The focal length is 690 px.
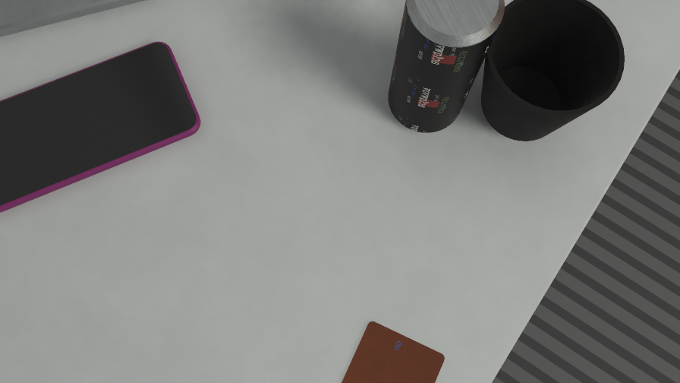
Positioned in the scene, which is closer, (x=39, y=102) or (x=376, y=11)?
(x=39, y=102)

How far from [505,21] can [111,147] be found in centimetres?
27.7

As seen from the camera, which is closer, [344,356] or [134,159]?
[344,356]

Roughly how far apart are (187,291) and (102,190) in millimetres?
94

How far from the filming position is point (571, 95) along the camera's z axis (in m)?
0.478

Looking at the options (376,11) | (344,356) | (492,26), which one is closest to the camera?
(492,26)

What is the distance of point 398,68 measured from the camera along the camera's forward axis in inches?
16.84

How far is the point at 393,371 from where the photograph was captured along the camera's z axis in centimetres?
44.2

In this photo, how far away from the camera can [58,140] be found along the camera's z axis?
47.5 cm

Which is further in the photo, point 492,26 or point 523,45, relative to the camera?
point 523,45

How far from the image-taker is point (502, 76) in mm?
498

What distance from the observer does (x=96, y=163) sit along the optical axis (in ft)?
1.545

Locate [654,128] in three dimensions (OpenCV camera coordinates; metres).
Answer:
(0.565, -0.114, 1.239)

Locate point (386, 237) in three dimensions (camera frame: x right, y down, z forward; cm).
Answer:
(3.2, 3.1, 46.8)

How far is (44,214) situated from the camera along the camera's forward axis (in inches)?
18.47

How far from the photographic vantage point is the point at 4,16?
49.7 centimetres

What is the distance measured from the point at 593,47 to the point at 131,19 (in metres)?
0.327

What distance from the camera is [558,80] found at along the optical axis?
0.490m

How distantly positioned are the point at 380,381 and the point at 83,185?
241 millimetres

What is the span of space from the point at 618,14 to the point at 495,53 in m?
0.123

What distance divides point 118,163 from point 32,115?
0.071 m

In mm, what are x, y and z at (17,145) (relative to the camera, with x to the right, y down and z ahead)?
(-222, -32, 474)

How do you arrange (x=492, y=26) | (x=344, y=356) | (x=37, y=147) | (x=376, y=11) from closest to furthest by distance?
(x=492, y=26), (x=344, y=356), (x=37, y=147), (x=376, y=11)
